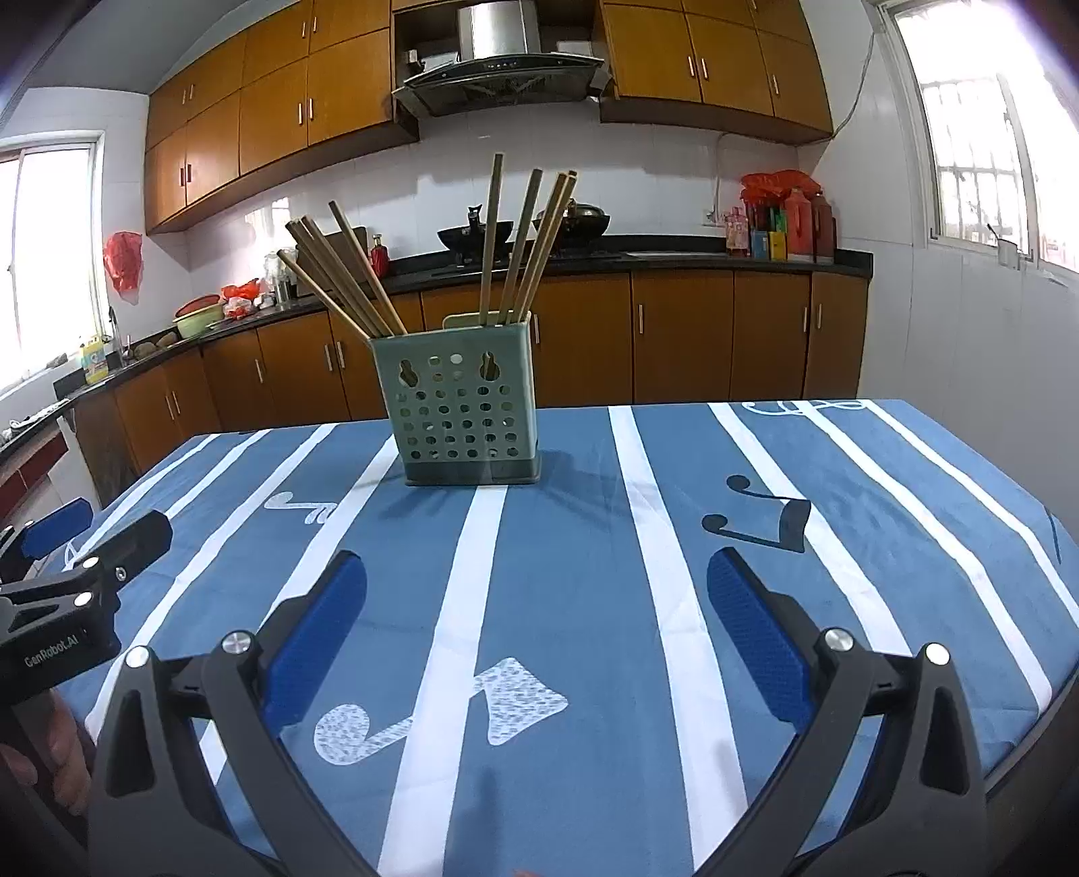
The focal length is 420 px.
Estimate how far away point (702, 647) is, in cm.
19.7
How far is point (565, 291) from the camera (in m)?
1.390
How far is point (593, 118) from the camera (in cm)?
153.6
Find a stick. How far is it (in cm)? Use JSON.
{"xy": [331, 260], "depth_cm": 25.9}
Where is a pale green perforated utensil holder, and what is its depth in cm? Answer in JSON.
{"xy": [458, 394], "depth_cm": 33.6}
